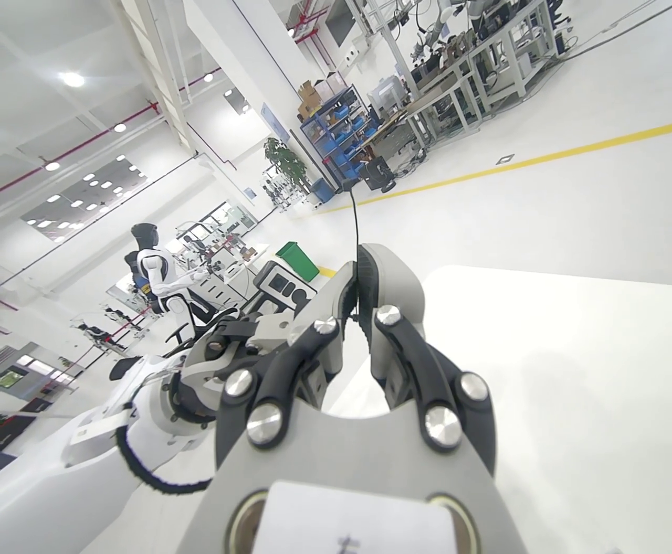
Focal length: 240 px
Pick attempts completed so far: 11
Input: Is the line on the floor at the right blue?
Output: No, it's yellow.
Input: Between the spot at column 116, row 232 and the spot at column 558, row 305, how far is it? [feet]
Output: 26 feet
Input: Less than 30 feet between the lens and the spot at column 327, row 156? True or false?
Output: true
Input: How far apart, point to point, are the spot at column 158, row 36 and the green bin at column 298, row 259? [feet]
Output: 18 feet
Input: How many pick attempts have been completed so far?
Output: 11 pick attempts
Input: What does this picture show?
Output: It shows a close view of a robot gripper above a white surface, with a tilted view of a bright lab or workshop behind it.
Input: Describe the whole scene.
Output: A grey and black robot gripper with its fingers nearly closed is held over a white surface in a large, bright indoor workspace. Another robot arm is on the left, with a white and black humanoid figure standing behind it. Further back there are workbenches, blue shelving with boxes, a leafy plant and a yellow line on the pale floor.
